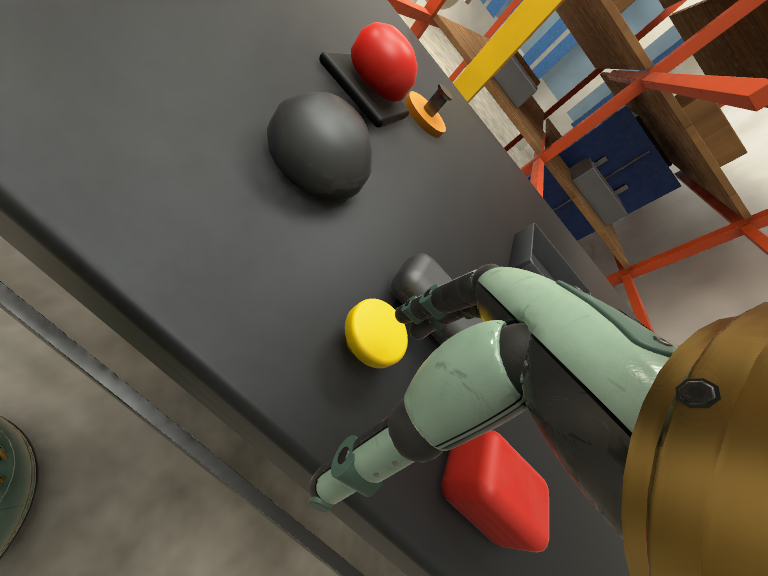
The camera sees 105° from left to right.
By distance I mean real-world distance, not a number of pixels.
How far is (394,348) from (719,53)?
5.052 m

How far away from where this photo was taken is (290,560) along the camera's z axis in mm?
850

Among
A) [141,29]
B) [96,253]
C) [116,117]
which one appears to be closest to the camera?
[96,253]

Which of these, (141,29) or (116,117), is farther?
(141,29)

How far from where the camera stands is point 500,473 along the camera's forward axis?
0.766 ft

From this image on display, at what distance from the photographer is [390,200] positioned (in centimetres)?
41.9

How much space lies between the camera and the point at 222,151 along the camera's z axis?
275mm

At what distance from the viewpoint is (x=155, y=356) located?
203 millimetres

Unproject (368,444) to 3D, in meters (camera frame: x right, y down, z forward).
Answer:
(-0.005, 0.050, 0.095)

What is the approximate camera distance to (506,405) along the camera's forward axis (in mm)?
72

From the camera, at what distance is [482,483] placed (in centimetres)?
22.7

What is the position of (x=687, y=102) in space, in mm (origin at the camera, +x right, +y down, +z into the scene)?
(2214, -1353, 2165)

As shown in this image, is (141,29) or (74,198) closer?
(74,198)

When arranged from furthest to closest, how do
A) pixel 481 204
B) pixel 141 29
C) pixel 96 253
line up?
1. pixel 481 204
2. pixel 141 29
3. pixel 96 253

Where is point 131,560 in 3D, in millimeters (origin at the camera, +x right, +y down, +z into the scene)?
(-574, 620, 675)

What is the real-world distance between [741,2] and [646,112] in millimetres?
1297

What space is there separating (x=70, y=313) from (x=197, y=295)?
0.925m

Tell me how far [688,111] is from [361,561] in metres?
3.355

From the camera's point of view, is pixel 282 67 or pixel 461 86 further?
pixel 461 86

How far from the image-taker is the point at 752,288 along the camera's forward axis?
2.297m

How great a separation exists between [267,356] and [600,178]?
10.576 feet

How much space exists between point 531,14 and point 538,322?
2.466m

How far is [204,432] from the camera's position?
85.9 cm
